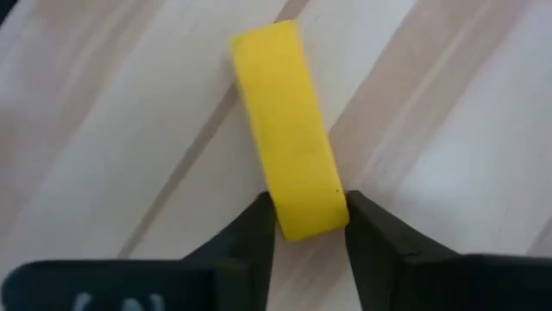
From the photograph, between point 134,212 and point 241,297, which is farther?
point 134,212

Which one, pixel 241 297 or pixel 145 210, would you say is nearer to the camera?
pixel 241 297

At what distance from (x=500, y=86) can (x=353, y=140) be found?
0.060 meters

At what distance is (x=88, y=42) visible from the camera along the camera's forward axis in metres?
0.121

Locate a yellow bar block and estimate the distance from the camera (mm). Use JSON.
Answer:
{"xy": [290, 130], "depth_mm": 93}

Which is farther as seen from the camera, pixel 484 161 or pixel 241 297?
pixel 484 161

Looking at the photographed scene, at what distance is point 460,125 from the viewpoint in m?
0.108

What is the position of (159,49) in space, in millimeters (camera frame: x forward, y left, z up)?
(119, 51, 46)

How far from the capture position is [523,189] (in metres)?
0.106

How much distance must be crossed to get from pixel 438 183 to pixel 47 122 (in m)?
0.166

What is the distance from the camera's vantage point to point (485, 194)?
0.351 ft

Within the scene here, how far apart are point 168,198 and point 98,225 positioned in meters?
0.033

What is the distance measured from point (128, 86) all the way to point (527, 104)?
161 mm

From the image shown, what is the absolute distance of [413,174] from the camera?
0.109m

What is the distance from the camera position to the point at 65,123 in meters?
0.121

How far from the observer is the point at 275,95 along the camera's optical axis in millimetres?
93

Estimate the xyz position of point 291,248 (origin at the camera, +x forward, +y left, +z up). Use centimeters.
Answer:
(11.2, -0.5, -3.6)

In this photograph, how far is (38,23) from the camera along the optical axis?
0.123 metres
